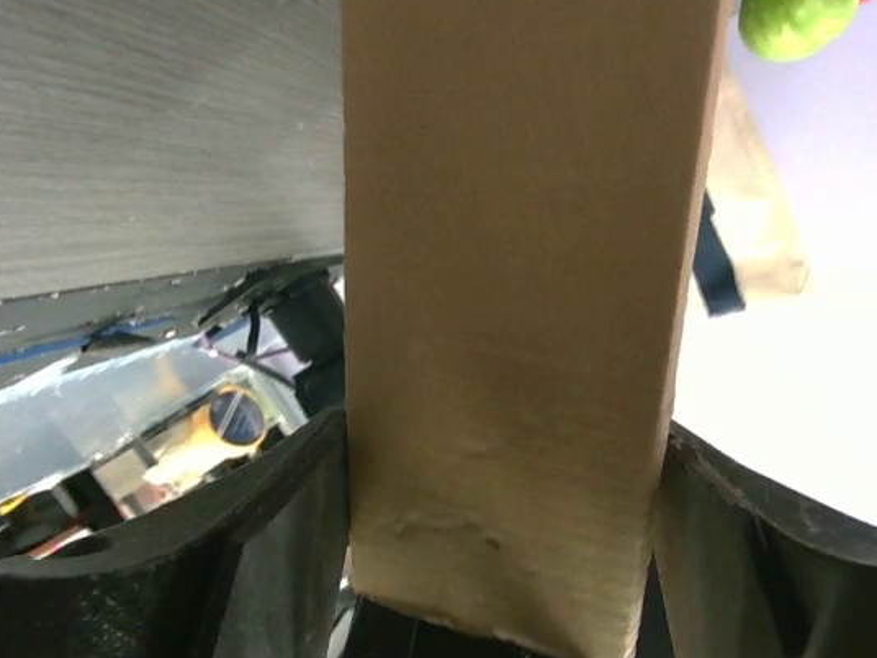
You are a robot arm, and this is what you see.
- Along the approach direction, how far is the cardboard located at 532,79 past the fingertips?
- Looking down the gripper's axis, the fingertips are behind the cardboard located at 532,79 by 0.3 inches.
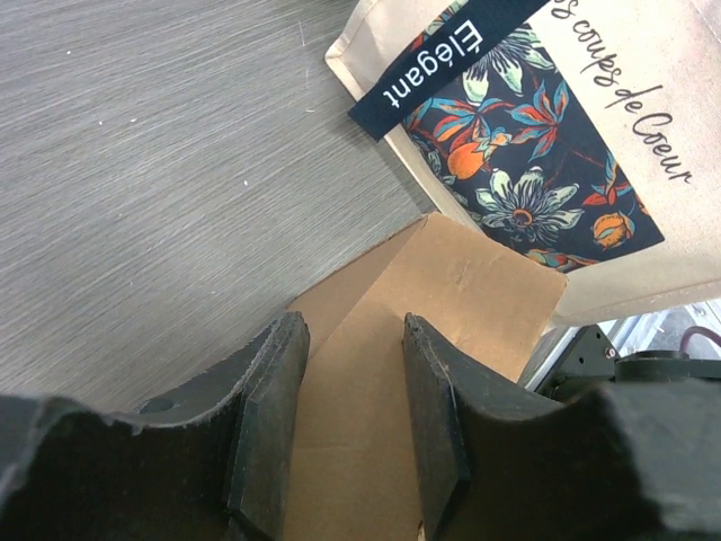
- Along the approach direction, how far is the cardboard located at 487,295 past the fingertips?
- Looking down the gripper's axis, the fingertips are behind the cardboard located at 487,295 by 0.5 inches.
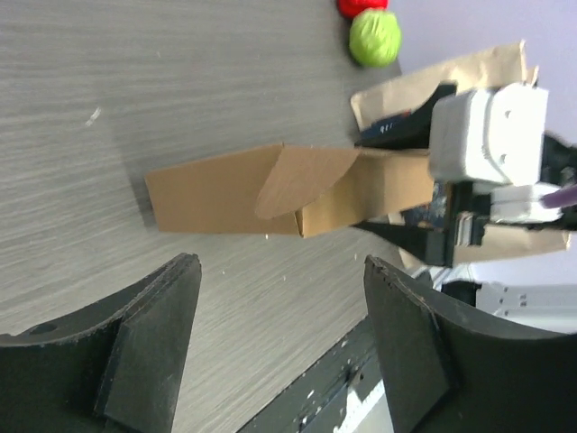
- Along the approach direction, how far is the cardboard located at 277,188 past the fingertips?
- Looking down the gripper's axis, the fingertips are behind the cardboard located at 277,188 by 2.9 inches.
